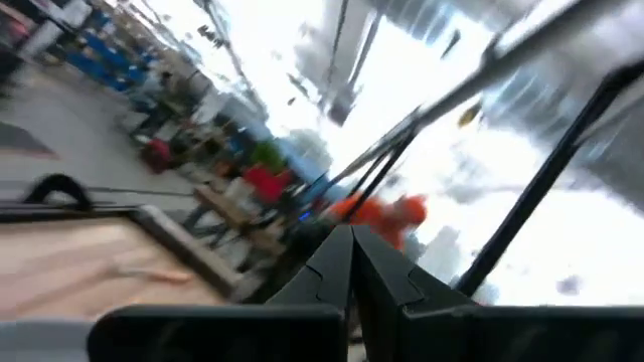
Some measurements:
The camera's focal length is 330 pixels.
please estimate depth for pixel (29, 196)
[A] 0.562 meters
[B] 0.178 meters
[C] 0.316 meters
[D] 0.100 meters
[A]
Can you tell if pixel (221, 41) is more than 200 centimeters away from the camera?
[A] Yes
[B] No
[A]
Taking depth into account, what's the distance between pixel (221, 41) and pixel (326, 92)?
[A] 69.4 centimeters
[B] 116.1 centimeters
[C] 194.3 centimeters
[C]
